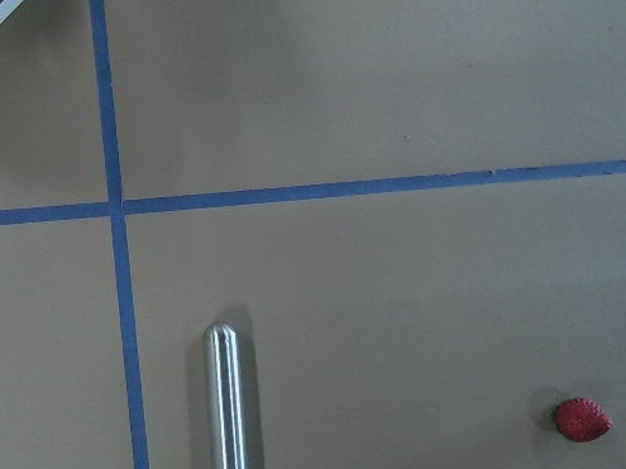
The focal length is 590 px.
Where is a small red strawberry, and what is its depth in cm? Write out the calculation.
Position in the image: (582, 421)
Opposite edges: (565, 435), (596, 404)
Size in the image = sqrt((596 - 565)^2 + (435 - 404)^2) = 44 px
True size ≈ 3.0 cm
Depth = focal length * true size / size in the image = 590 * 3.0 / 44 = 40.2 cm
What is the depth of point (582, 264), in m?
0.423
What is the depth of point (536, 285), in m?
0.420
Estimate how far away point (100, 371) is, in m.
0.392
